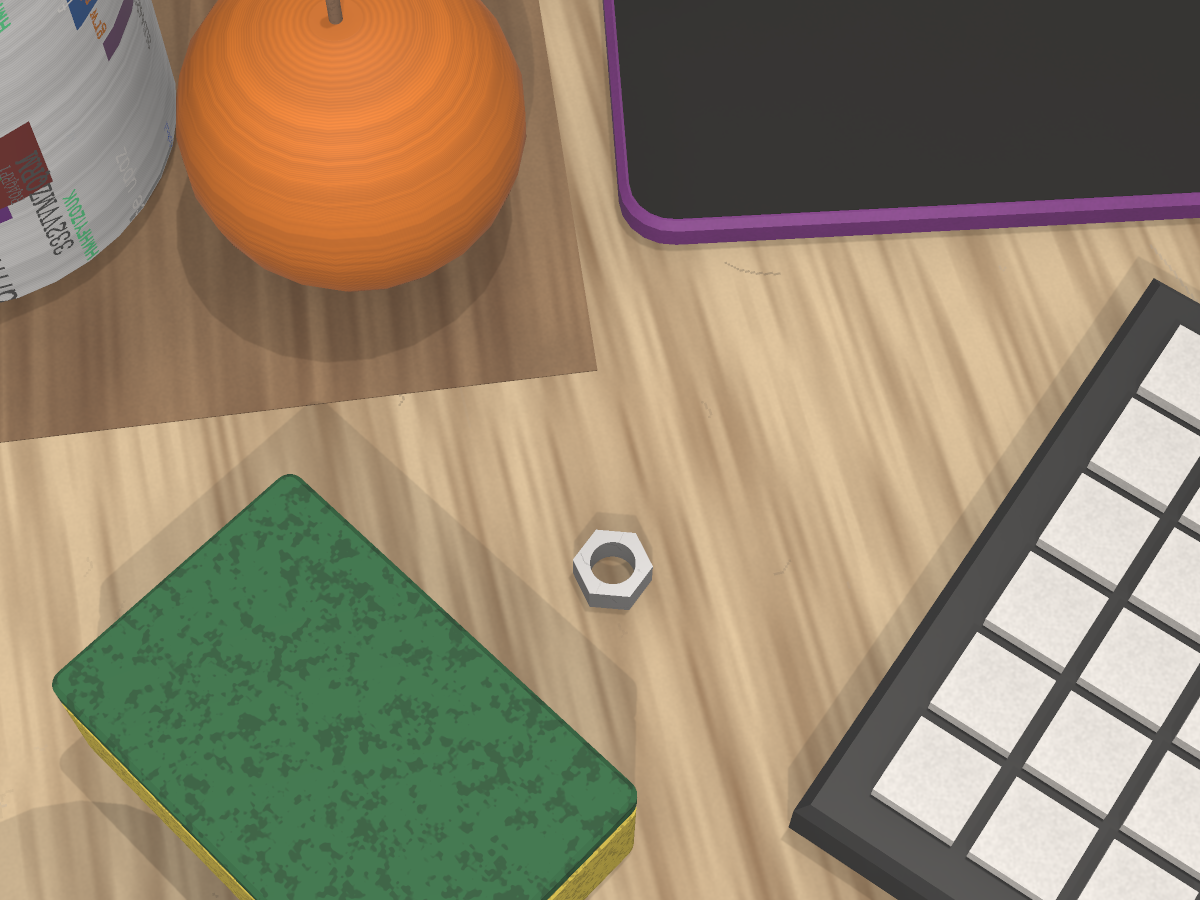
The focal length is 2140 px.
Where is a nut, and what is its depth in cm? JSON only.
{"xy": [612, 548], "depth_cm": 39.9}
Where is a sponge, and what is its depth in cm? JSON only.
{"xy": [340, 727], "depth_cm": 35.4}
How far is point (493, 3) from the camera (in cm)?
45.8
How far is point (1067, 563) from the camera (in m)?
0.387
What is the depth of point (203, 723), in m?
0.354
